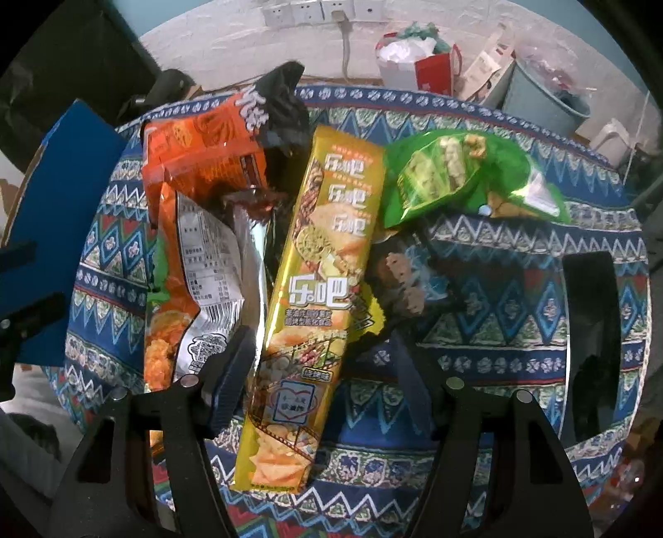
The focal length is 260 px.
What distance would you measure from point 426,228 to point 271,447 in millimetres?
167

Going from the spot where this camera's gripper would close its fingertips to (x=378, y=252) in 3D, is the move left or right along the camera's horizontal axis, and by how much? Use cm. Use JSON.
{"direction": "right", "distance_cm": 3.1}

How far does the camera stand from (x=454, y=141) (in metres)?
0.113

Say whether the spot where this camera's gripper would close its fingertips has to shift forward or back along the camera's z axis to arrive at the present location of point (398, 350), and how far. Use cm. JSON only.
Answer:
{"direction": "back", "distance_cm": 3.1}

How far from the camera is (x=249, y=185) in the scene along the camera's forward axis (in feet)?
0.482

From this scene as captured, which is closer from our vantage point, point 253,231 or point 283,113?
point 283,113

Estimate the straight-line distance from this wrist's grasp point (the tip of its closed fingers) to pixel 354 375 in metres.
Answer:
0.045

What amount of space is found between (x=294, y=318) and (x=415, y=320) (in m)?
0.071

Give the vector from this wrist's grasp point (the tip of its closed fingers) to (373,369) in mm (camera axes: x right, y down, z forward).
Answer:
(33, 29, 23)

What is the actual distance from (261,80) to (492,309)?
0.212m

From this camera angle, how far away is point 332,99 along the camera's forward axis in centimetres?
18.6

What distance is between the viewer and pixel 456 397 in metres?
0.064

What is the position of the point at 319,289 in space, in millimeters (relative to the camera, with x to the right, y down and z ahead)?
(-1, 10, 114)

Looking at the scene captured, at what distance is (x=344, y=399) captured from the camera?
0.148 metres

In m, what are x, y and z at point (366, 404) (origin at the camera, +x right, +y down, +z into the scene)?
(0.029, 0.087, 0.145)

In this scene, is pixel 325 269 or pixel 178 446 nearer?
pixel 178 446

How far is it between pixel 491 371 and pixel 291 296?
0.143 meters

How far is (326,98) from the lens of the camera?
187 millimetres

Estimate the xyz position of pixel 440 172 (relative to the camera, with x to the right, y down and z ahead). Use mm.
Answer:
(65, -52, 121)

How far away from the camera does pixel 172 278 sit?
119mm

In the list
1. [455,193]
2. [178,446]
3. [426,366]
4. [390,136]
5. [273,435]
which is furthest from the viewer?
[390,136]

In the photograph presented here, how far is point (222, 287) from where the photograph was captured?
0.408 feet

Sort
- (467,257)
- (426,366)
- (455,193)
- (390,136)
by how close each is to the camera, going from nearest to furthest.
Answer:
(426,366) < (455,193) < (467,257) < (390,136)

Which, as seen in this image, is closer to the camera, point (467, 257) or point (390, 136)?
point (467, 257)

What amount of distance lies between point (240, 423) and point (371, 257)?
0.465ft

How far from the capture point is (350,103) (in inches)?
7.22

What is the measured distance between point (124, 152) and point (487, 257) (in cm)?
38.8
